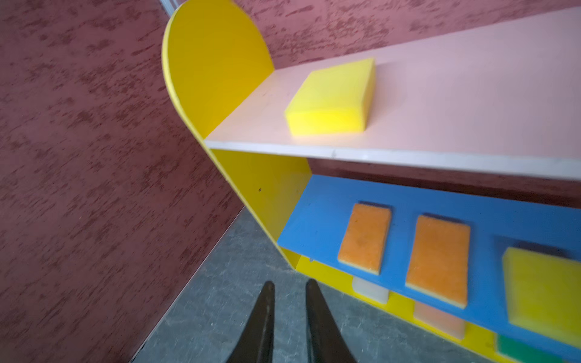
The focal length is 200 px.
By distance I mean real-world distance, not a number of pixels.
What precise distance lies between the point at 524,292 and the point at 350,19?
44.2cm

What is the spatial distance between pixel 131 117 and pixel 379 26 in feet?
1.91

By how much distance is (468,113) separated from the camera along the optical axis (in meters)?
0.15

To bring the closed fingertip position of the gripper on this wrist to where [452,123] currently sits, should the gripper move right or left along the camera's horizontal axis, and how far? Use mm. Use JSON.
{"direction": "right", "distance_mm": 120}

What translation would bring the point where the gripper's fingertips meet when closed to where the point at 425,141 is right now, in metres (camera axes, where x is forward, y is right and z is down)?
(0.050, 0.099, -0.074)

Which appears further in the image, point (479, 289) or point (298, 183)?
point (298, 183)

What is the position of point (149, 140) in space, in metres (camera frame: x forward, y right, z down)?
(0.555, -0.373, -0.090)

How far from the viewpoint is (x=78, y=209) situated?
18.18 inches

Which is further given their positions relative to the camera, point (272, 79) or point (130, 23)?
point (130, 23)

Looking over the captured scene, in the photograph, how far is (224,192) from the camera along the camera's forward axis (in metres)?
0.77

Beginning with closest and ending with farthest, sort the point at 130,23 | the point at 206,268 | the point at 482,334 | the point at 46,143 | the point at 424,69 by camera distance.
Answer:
the point at 424,69 → the point at 482,334 → the point at 46,143 → the point at 130,23 → the point at 206,268

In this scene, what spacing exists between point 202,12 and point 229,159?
0.604 ft

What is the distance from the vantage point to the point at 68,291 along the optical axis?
0.47 meters

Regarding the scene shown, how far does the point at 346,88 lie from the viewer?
184 millimetres

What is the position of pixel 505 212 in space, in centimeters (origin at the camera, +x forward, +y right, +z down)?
(33.1, 35.4, 5.5)

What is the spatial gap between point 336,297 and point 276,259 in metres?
0.19

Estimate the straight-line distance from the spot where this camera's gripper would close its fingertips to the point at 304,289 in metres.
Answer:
0.47

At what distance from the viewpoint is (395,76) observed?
217mm

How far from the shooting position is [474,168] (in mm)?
128

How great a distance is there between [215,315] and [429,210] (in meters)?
0.56

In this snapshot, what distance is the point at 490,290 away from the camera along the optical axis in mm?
275

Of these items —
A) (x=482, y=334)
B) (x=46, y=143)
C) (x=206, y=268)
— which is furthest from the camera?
(x=206, y=268)

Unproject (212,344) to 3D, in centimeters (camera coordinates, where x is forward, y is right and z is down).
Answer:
(49.8, -18.2, 38.3)

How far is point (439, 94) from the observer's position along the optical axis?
0.17 meters

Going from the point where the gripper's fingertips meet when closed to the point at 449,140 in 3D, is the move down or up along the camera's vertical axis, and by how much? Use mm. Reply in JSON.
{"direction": "up", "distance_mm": 73}

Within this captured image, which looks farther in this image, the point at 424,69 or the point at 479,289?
the point at 479,289

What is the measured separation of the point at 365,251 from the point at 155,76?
25.30 inches
